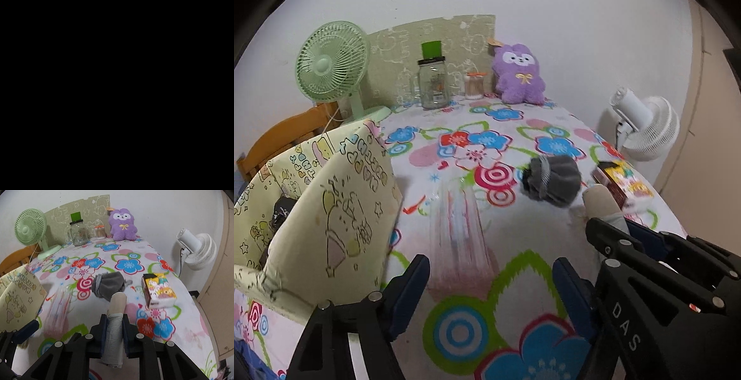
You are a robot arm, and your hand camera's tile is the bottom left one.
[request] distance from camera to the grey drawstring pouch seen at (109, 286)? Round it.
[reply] 17 cm.
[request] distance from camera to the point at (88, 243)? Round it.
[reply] 48 cm.
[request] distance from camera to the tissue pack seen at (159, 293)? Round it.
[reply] 16 cm.
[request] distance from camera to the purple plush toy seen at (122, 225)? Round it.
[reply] 43 cm.
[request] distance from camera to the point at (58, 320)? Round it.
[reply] 15 cm.
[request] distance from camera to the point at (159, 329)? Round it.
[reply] 13 cm.
